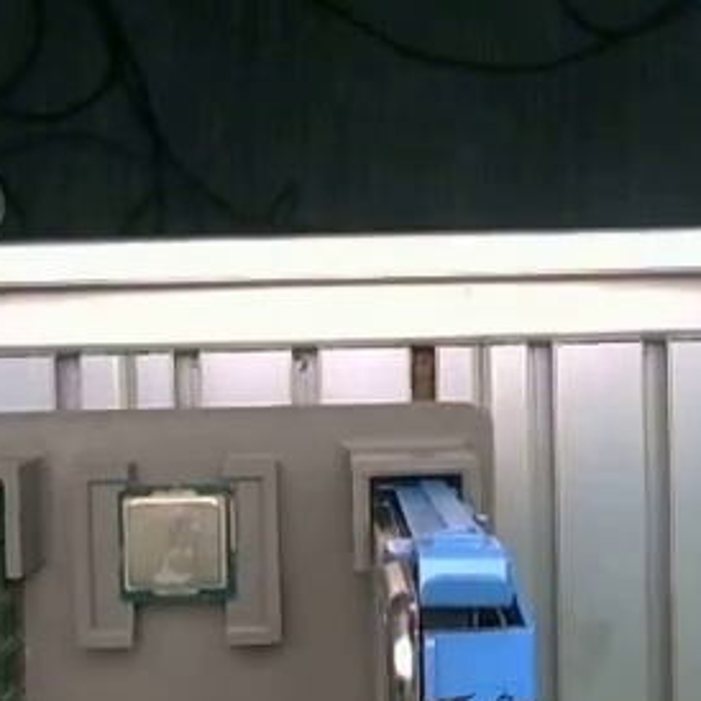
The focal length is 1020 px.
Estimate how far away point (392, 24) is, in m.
1.155
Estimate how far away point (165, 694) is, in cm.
33.2
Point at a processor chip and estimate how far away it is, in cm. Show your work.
Location: (175, 528)
Edge pixels: (176, 489), (176, 597)
Size in the image = 597 − 489 = 108 px
Physical size ≈ 3.4 cm
Depth = focal length × physical size / size in the image = 1020 × 3.4 / 108 = 32.1 cm
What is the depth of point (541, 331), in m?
0.345
